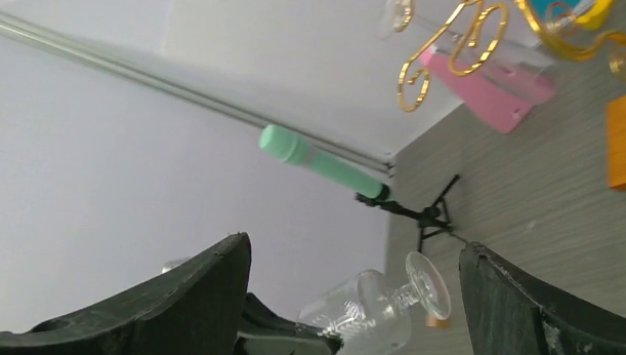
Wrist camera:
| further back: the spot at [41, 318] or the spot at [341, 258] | the spot at [341, 258] |
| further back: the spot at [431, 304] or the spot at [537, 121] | the spot at [537, 121] |
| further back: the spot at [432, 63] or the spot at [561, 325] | the spot at [432, 63] |
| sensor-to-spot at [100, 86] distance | 99.0 centimeters |
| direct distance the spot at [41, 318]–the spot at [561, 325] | 91.0 centimeters |
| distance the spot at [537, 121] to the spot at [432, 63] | 19.5 centimeters |
